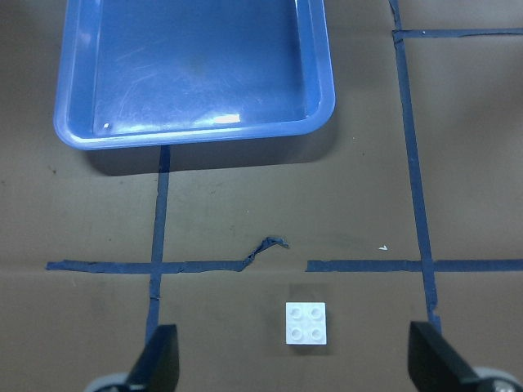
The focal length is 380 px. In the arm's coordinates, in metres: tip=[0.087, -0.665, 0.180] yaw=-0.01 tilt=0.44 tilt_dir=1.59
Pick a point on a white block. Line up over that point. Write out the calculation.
White block: pixel (306, 318)
Where the gripper would land: (283, 329)
Error right in the picture ≈ 0.019 m
Error up in the picture ≈ 0.008 m
Picture right, in the arm's axes = (cos(yaw), sin(yaw)) = (cos(-0.01), sin(-0.01)) = (1.000, -0.010)
Picture up, in the arm's axes = (-sin(yaw), cos(yaw)) = (0.010, 1.000)
Move = error right * picture right + error up * picture up = 0.019 * (1.000, -0.010) + 0.008 * (0.010, 1.000) = (0.019, 0.008) m
Goal = tip + move = (0.087, -0.665) + (0.019, 0.008) = (0.106, -0.657) m
Distance to move = sqrt(0.019^2 + 0.008^2) = 0.021 m
Already lined up (within 0.02 m)? 0.021 >= 0.02, so no
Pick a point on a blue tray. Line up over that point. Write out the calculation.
Blue tray: pixel (158, 71)
Where the gripper would land: (283, 329)
Error right in the picture ≈ -0.121 m
Error up in the picture ≈ 0.257 m
Picture right, in the arm's axes = (cos(yaw), sin(yaw)) = (cos(-0.01), sin(-0.01)) = (1.000, -0.010)
Picture up, in the arm's axes = (-sin(yaw), cos(yaw)) = (0.010, 1.000)
Move = error right * picture right + error up * picture up = -0.121 * (1.000, -0.010) + 0.257 * (0.010, 1.000) = (-0.118, 0.258) m
Goal = tip + move = (0.087, -0.665) + (-0.118, 0.258) = (-0.031, -0.407) m
Distance to move = sqrt((-0.118)^2 + 0.258^2) = 0.284 m
Already lined up (within 0.02 m)? 0.284 >= 0.02, so no
